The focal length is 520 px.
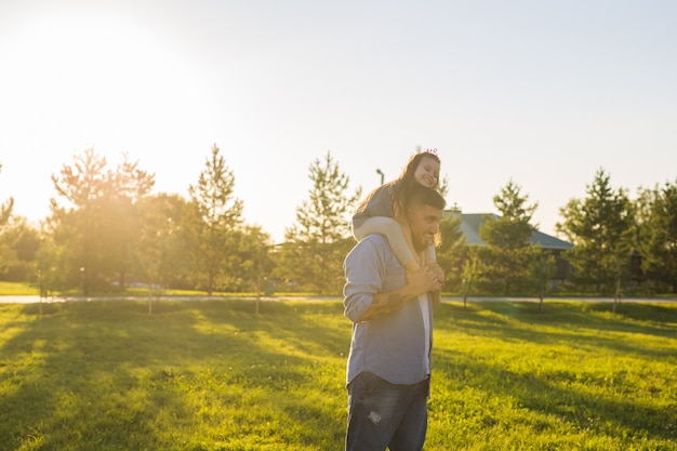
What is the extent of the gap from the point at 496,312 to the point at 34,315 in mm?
22094

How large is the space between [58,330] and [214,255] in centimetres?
1581

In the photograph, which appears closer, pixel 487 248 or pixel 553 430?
pixel 553 430

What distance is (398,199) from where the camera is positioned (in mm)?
3217

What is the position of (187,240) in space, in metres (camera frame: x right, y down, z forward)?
(-9.13, 0.92, 31.31)

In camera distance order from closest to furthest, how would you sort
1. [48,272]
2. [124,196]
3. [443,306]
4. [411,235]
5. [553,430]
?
[411,235] → [553,430] → [48,272] → [443,306] → [124,196]

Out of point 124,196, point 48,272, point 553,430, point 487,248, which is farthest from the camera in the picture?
point 487,248

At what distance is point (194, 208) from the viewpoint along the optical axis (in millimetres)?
32906

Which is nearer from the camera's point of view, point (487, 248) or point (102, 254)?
point (102, 254)

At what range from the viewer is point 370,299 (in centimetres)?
289

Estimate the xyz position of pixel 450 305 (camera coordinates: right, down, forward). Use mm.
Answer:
(6212, 4442, 28719)

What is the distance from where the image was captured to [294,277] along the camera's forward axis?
3644 centimetres

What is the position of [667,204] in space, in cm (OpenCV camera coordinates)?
(2915, -182, 4581)

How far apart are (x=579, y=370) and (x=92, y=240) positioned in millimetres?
28479

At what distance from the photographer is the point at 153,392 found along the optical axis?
8.25 meters

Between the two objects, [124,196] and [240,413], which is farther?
[124,196]

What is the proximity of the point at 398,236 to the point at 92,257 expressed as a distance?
31746 mm

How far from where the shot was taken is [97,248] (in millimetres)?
31562

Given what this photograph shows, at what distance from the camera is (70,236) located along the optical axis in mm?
31312

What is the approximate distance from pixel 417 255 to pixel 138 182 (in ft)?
115

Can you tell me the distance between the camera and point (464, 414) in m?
7.36

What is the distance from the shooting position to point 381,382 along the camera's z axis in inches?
117

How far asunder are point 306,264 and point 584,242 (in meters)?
23.0
